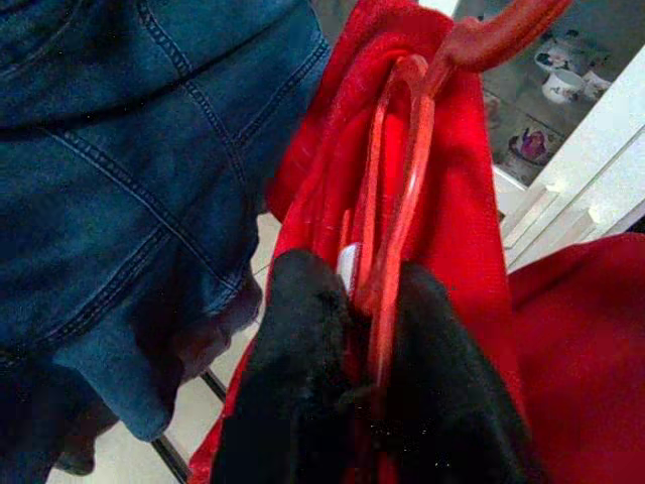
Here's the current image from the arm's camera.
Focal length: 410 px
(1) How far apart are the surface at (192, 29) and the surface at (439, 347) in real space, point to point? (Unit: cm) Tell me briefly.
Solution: Looks like 23.1 centimetres.
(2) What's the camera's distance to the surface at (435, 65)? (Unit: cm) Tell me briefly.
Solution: About 7.4 centimetres from the camera.
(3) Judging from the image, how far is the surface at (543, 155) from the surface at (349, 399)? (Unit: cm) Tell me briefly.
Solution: approx 65.7 centimetres
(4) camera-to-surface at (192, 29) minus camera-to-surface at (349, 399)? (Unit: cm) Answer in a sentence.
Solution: Depth difference is 16.5 centimetres.
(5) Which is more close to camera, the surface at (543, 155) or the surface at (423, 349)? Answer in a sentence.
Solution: Pretty sure it's the surface at (423, 349).
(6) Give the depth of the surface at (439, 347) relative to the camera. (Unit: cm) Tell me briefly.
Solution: Around 6.3 centimetres.
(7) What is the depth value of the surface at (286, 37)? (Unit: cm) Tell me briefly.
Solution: 29.4 centimetres.
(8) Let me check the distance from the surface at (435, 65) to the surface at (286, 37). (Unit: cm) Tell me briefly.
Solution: About 25.3 centimetres, straight-line.
